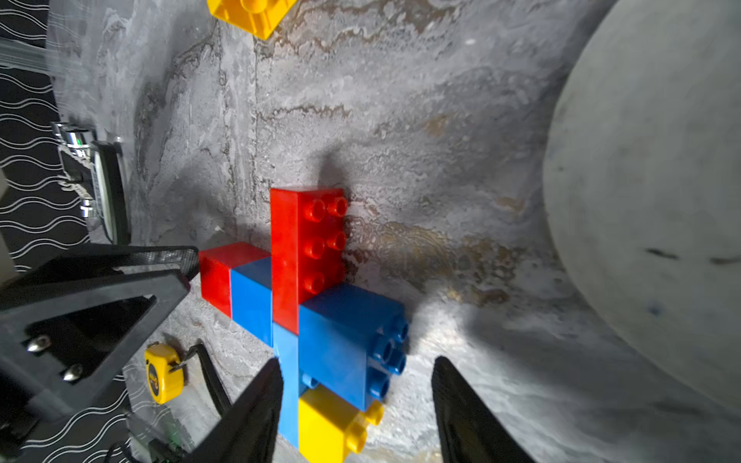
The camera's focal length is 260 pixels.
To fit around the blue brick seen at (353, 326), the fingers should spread 5.1 centimeters.
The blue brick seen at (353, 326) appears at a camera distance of 10.4 centimeters.
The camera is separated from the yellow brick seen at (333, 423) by 11.8 centimeters.
